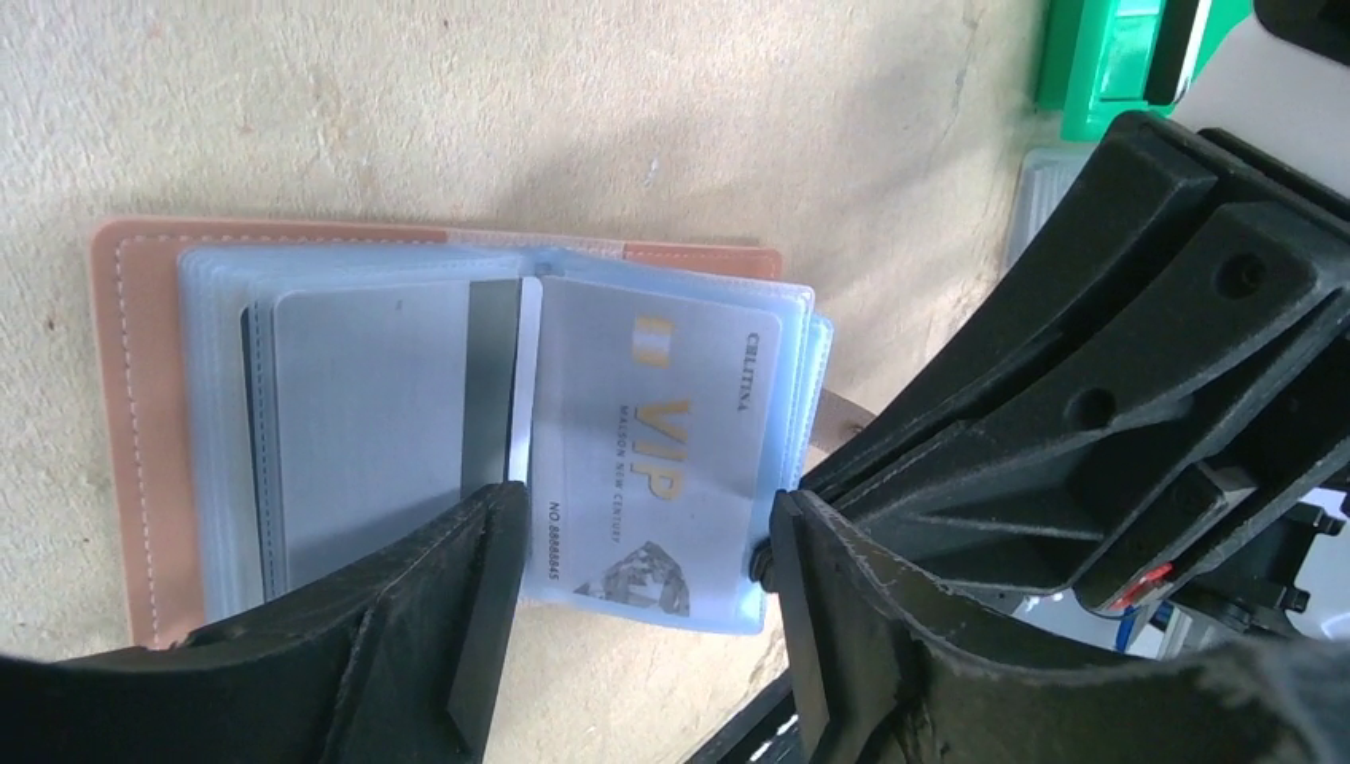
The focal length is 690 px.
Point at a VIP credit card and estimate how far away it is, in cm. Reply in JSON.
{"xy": [658, 362], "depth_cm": 15.1}
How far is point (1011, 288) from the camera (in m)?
0.15
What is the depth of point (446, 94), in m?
0.14
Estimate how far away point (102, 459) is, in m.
0.12
